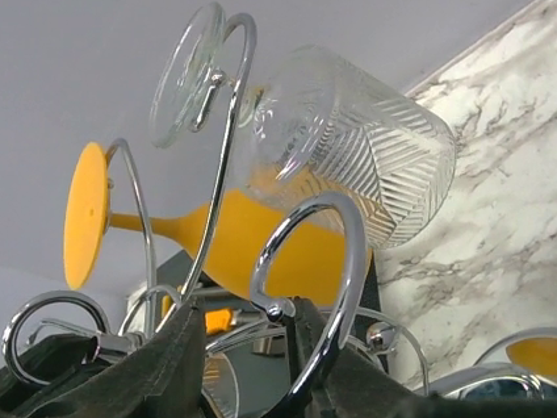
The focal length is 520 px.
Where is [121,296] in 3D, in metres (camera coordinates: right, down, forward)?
(-0.339, 0.189, 1.098)

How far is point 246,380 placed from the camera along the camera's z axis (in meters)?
0.587

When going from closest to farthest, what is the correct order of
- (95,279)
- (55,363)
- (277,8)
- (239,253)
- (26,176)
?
(55,363), (239,253), (277,8), (26,176), (95,279)

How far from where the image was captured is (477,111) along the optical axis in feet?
1.713

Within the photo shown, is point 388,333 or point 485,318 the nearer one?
point 485,318

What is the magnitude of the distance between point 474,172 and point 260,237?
291 millimetres

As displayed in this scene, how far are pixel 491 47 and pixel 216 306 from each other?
44.6 cm

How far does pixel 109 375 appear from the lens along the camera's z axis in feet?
0.293

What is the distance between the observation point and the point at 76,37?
557mm

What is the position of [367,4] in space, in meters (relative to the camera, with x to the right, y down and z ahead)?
(0.089, -0.204, 0.528)

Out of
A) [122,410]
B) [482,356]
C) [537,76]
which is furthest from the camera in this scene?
[537,76]

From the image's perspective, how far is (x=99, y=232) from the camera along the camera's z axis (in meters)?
0.246

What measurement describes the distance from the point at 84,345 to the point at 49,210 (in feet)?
2.356

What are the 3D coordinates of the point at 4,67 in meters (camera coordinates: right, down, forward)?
(-0.311, -0.160, 0.589)

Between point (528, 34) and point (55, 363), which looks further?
point (528, 34)

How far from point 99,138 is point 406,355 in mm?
476

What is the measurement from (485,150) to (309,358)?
451 millimetres

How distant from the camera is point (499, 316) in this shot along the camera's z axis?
1.394 feet

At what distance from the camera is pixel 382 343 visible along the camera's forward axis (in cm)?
49.4

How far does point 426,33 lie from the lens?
0.555 m

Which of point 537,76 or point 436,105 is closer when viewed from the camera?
point 537,76

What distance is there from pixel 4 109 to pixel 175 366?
65.4 cm

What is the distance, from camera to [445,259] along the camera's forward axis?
48.8cm
